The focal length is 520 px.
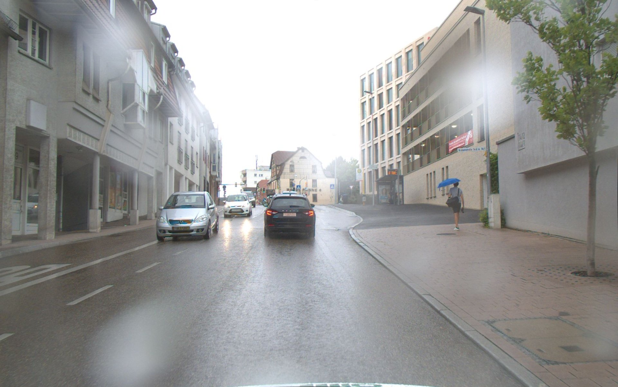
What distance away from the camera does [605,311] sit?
249 inches

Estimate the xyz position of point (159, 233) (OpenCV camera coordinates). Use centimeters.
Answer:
(-613, 161, 2061)

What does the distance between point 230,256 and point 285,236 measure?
18.4 feet

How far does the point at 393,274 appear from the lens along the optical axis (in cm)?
1006

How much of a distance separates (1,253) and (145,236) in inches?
220

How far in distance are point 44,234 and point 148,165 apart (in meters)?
11.6

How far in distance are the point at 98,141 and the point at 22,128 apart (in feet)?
15.6

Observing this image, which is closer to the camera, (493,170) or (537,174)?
(537,174)

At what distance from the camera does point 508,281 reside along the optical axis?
8412 millimetres

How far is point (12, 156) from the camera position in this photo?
624 inches

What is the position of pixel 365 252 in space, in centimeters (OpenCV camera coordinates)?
(135, 155, 1368)

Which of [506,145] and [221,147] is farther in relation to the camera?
[221,147]

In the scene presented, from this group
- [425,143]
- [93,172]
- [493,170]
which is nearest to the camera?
[493,170]

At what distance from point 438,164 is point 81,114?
3177 centimetres

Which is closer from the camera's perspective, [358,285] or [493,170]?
[358,285]

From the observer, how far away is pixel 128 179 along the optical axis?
31.7 metres

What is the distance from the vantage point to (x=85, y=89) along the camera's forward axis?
18980mm

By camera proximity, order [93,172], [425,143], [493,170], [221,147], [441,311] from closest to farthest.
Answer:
[441,311], [493,170], [93,172], [425,143], [221,147]

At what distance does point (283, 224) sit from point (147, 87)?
12.6 metres

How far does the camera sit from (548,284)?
791cm

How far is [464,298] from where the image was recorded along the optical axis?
747 centimetres

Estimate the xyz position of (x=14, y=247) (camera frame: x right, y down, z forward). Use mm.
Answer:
(-8690, 1563, 15065)

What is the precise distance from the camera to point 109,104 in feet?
70.7
